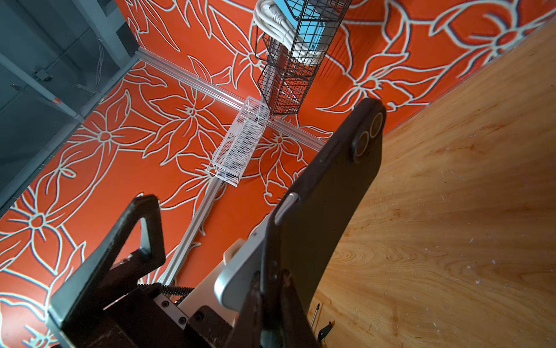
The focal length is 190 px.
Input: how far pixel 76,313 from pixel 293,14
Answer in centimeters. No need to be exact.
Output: 35
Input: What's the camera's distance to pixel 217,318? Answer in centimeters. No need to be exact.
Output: 15
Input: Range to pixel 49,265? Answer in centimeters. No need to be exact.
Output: 55
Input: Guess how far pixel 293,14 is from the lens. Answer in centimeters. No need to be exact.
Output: 27
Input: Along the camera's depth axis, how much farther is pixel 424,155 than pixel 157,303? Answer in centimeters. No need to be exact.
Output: 24
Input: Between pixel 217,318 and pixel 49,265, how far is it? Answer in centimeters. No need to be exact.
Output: 73
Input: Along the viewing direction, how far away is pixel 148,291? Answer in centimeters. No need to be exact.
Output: 16
